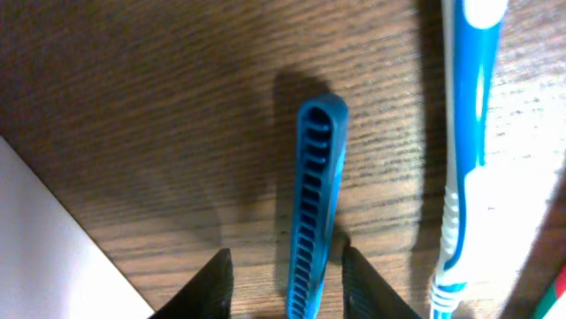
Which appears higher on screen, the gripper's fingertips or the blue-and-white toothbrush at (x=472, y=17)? the blue-and-white toothbrush at (x=472, y=17)
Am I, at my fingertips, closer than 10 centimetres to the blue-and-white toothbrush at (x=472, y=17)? yes
